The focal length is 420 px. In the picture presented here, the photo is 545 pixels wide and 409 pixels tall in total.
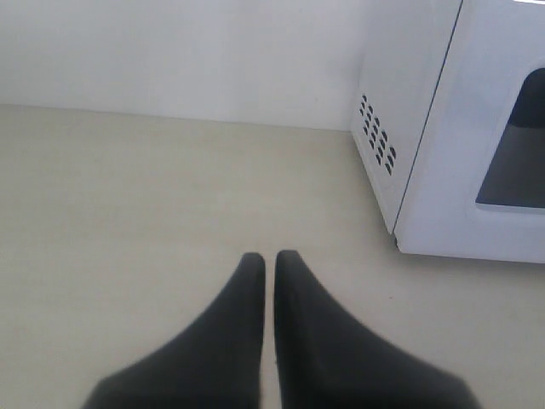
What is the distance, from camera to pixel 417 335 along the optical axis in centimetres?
35.5

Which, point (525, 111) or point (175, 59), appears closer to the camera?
point (525, 111)

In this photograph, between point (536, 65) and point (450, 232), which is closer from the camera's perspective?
point (536, 65)

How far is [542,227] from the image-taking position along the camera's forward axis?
0.39 metres

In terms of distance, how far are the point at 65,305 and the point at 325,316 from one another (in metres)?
0.34

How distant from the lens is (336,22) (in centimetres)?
59.4

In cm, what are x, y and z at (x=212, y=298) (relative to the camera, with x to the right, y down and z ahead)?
(-5.2, 10.0, 37.2)

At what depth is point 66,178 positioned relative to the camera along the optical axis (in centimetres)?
52.0

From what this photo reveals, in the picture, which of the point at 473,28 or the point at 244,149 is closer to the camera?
the point at 473,28

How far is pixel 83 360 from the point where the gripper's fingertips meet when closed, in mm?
257

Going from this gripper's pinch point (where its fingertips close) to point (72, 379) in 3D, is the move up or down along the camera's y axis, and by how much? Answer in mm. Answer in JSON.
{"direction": "down", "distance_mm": 105}

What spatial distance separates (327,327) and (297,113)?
619mm

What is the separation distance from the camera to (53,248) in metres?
0.41

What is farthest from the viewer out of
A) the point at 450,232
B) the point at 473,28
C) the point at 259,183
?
the point at 259,183

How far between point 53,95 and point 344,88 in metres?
0.46

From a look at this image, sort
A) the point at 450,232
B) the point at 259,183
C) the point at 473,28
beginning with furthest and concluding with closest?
the point at 259,183
the point at 450,232
the point at 473,28

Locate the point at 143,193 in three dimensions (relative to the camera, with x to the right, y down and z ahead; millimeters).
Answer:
(-153, 10, 504)

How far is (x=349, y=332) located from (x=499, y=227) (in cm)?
36.9

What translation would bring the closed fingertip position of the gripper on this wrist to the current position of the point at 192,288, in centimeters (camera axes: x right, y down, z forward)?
(-7.3, 6.1, 26.1)

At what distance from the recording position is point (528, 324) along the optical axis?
0.37 meters

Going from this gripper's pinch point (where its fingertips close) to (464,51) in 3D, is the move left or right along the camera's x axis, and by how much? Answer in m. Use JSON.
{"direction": "right", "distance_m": 0.139}

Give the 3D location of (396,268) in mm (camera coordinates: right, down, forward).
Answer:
(126, 84, 424)

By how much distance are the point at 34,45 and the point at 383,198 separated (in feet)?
1.79

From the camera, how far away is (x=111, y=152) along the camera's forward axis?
0.58 m

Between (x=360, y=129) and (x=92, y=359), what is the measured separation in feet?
1.50

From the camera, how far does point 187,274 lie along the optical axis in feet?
1.29

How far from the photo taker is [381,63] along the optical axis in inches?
20.83
